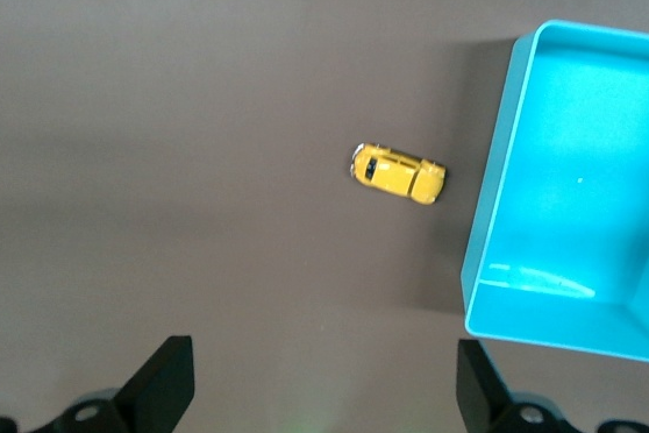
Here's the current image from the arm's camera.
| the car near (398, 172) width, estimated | 4.5cm |
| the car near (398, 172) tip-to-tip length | 10.7cm |
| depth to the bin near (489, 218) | 41.0cm |
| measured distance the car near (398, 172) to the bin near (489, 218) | 11.9cm |
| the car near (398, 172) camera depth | 49.2cm |
